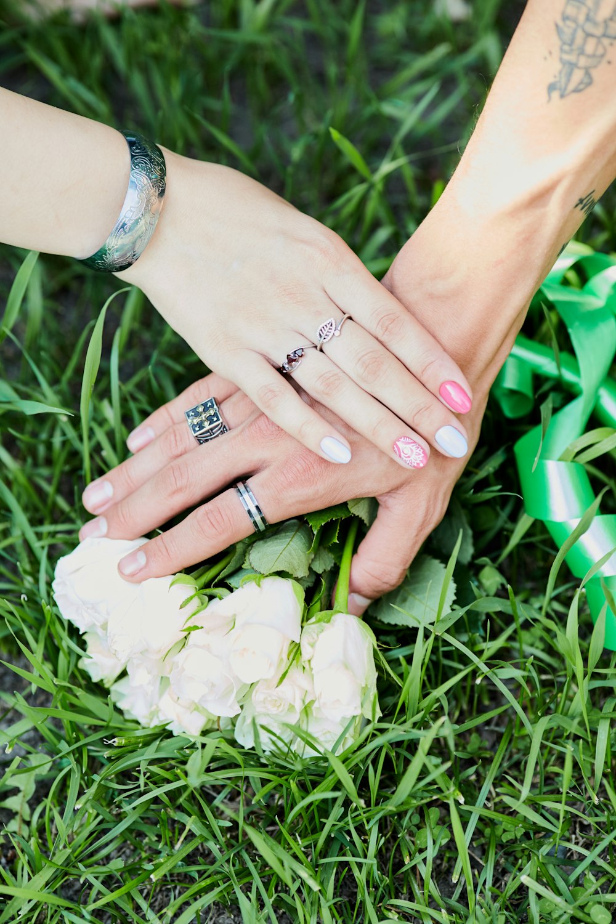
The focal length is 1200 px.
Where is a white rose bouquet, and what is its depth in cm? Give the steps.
Location: (230, 641)
Endpoints: (58, 605), (374, 672)
Size in pixels = √((374 − 58)² + (672 − 605)²) = 323 px
True size ≈ 13.2 cm
Distance from the camera = focal length × true size / size in pixels = 1200 × 13.2 / 323 = 49.0 cm
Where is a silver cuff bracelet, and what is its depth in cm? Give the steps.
Location: (134, 209)
Endpoints: (114, 271), (154, 144)
Size in pixels = √((154 − 114)² + (271 − 144)²) = 133 px
True size ≈ 6.0 cm
Distance from the camera = focal length × true size / size in pixels = 1200 × 6.0 / 133 = 54.1 cm
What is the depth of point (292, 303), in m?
0.54
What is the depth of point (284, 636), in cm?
47.6
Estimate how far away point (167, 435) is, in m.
0.56
